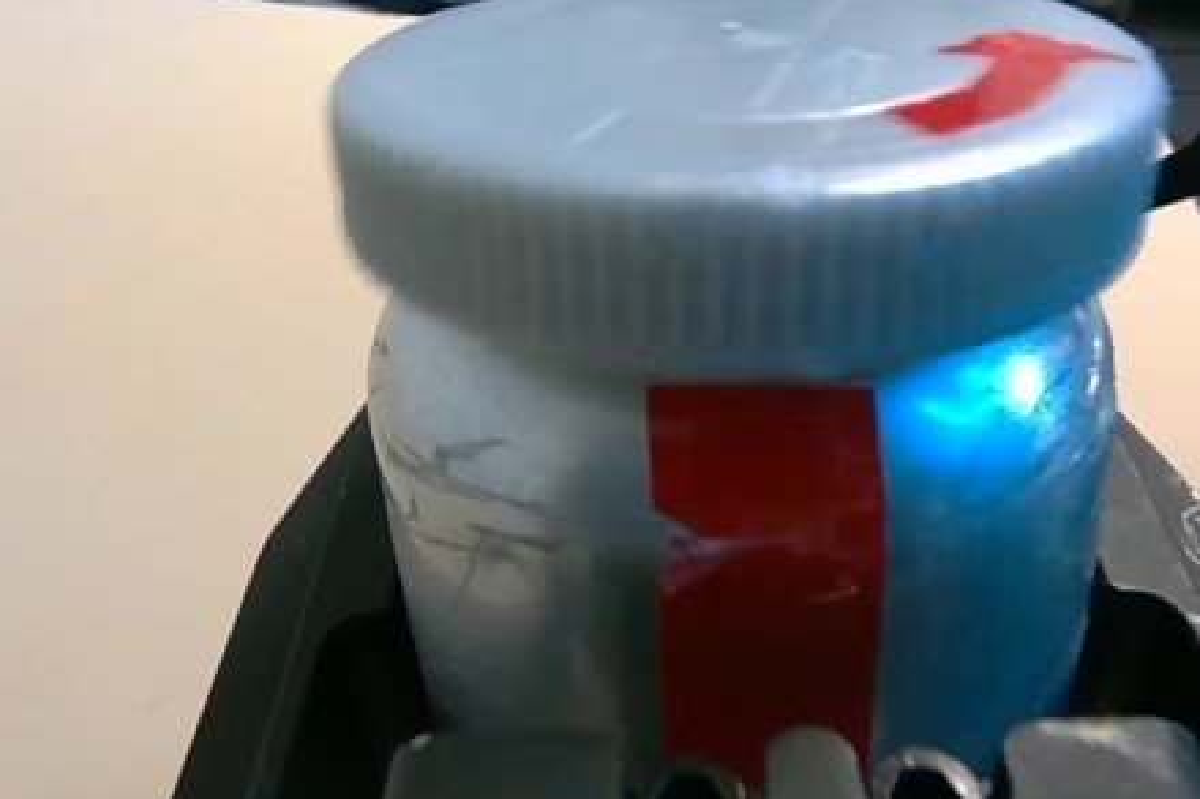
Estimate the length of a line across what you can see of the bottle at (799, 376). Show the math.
Real size ~ 5.8 cm
Edge pixels: (372, 376), (1111, 376)
Size in pixels = 1111 - 372 = 739 px
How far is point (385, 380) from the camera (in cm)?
8.6
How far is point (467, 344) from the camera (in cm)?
7.9
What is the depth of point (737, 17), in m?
0.098
